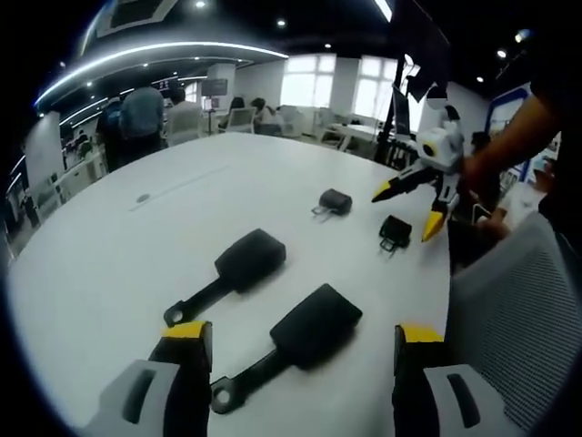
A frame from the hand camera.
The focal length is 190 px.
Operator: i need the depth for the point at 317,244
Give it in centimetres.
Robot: The point at 317,244 is at a depth of 26.3 centimetres.
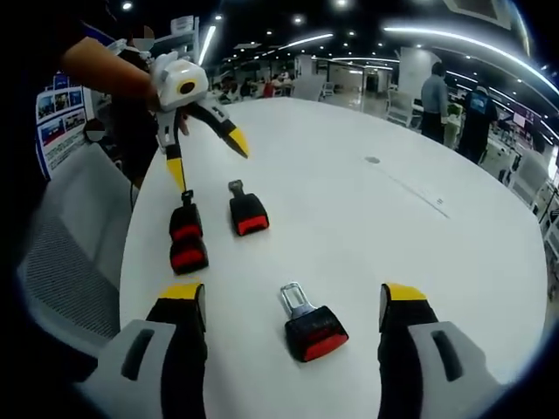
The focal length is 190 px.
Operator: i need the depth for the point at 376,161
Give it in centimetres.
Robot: The point at 376,161 is at a depth of 46.5 centimetres.
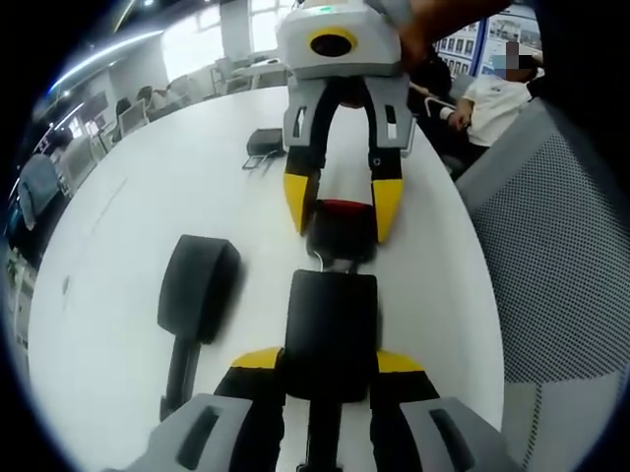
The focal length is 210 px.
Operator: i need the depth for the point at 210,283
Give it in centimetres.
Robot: The point at 210,283 is at a depth of 12.0 centimetres.
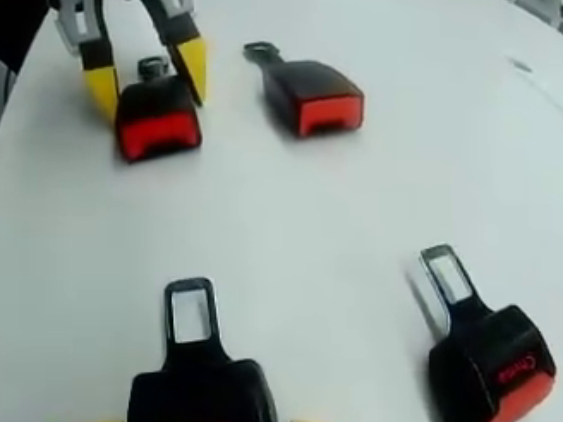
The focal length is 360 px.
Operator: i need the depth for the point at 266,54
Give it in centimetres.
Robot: The point at 266,54 is at a depth of 30.6 centimetres.
